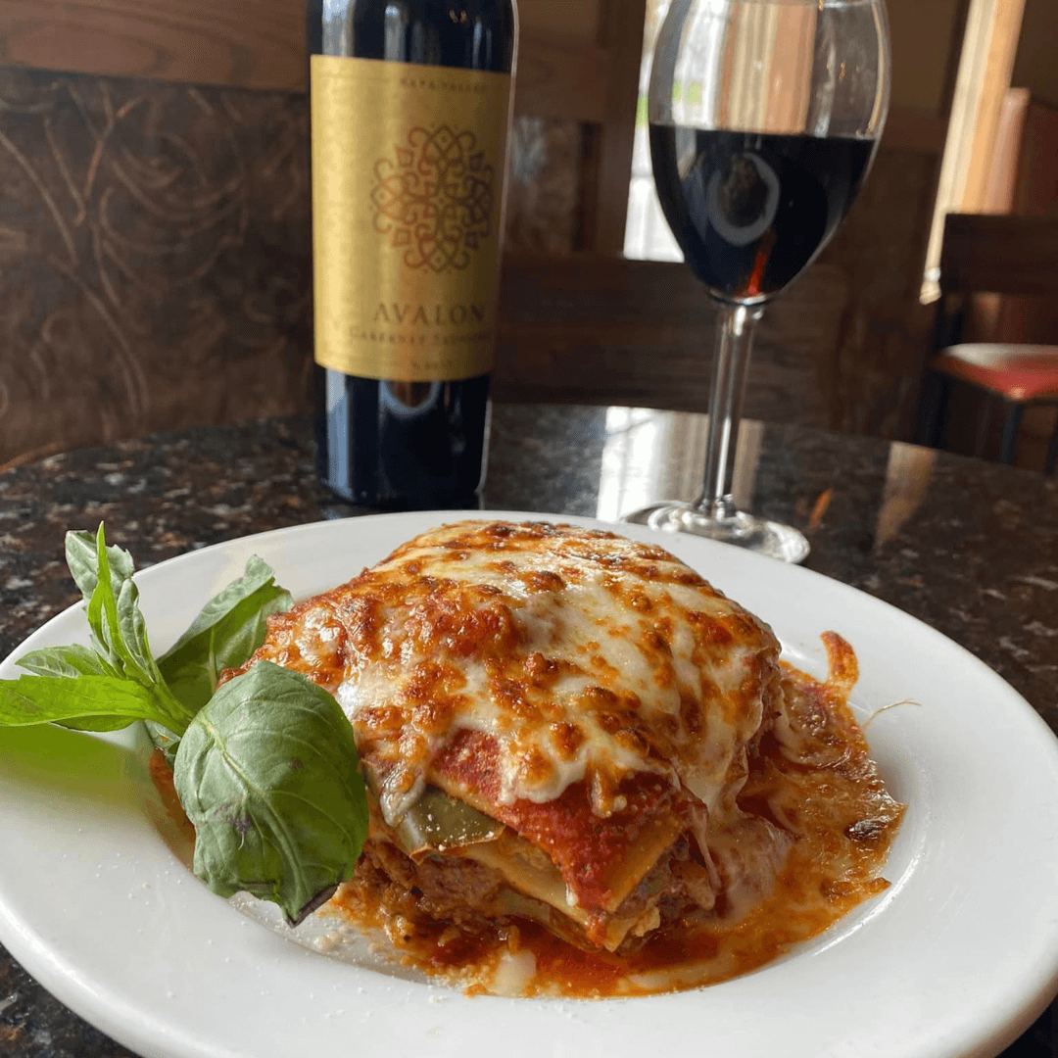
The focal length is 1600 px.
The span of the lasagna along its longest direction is 6 inches.
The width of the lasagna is 4 inches.
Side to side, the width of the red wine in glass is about 3 inches.
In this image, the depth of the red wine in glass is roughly 22 inches.
